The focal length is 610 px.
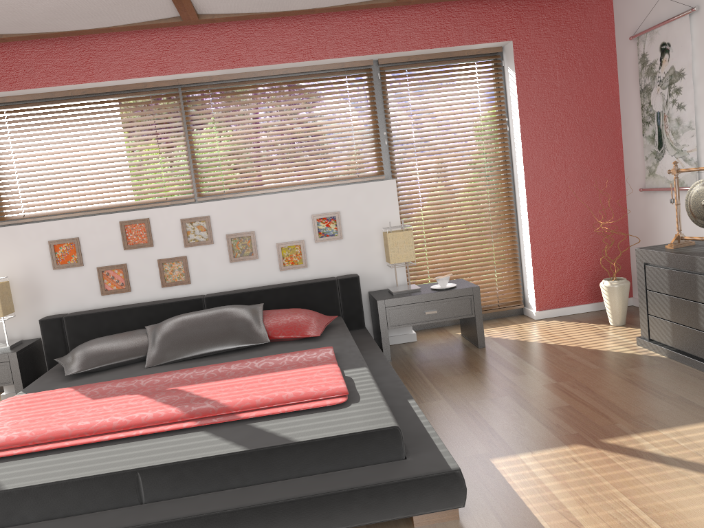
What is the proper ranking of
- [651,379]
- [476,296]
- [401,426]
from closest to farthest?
[401,426]
[651,379]
[476,296]

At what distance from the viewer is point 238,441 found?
222cm

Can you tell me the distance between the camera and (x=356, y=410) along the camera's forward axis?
238cm

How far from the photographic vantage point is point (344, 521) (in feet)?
6.62

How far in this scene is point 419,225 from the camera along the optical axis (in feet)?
15.5

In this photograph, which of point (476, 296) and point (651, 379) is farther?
point (476, 296)

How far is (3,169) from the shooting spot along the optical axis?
4.33 metres

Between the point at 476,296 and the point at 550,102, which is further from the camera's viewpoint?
the point at 550,102

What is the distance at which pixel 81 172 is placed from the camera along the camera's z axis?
4454 millimetres

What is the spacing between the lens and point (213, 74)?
4.39 metres

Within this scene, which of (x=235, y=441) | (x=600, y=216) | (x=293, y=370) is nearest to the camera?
(x=235, y=441)

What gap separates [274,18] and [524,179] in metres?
2.16

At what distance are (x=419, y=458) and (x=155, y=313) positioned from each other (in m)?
2.51

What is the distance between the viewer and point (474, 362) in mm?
3826

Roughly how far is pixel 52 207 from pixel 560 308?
3866mm

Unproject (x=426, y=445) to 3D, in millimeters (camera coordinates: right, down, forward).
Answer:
(277, 676, 2266)

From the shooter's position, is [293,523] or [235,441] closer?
[293,523]

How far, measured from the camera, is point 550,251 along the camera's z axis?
15.4 feet

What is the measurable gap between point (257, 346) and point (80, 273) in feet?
4.90

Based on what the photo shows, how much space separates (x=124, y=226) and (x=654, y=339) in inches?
137

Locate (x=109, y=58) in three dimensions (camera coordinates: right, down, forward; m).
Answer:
(-1.66, -1.41, 4.17)

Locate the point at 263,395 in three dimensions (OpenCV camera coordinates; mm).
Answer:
(-367, 547, 2535)

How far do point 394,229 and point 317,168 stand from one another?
0.78m
